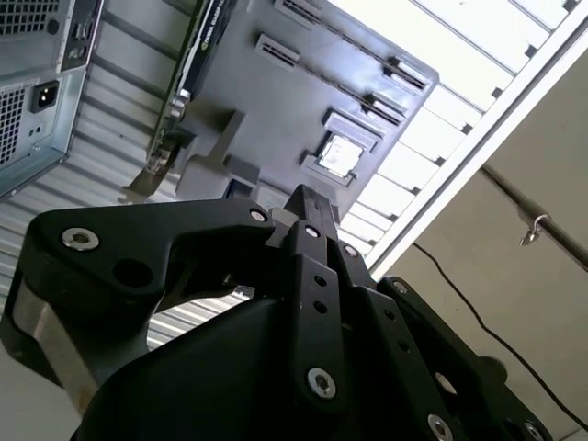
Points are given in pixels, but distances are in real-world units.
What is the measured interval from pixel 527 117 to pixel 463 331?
977mm

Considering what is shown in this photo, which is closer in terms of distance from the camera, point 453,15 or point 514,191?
point 453,15

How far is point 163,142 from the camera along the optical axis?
311 millimetres

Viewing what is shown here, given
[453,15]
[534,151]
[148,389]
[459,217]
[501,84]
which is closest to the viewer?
[148,389]

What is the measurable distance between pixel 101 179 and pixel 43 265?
36.4 centimetres

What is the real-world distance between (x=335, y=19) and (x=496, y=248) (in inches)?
53.49

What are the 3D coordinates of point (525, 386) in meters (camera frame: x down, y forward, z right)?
(0.864, 1.864, 1.208)

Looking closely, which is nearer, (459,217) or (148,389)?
(148,389)

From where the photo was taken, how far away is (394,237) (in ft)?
1.39

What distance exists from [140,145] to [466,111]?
323mm

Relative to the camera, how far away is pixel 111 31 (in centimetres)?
31.1

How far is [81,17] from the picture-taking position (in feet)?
0.90

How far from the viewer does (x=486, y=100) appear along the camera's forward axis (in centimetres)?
34.0

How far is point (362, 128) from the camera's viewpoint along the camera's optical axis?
1.121 ft

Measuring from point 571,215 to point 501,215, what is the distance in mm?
258

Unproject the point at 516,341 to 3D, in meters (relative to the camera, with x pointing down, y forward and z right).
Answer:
(0.568, 1.680, 1.045)

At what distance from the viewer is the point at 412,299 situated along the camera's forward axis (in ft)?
0.37

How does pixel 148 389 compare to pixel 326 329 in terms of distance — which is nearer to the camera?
pixel 148 389

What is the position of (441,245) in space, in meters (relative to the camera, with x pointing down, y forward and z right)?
(0.100, 1.389, 0.569)

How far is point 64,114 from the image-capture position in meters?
0.34

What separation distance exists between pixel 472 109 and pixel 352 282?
30.9 centimetres

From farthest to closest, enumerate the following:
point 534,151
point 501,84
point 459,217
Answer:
point 459,217 → point 534,151 → point 501,84

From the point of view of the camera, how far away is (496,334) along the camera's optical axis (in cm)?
158.9
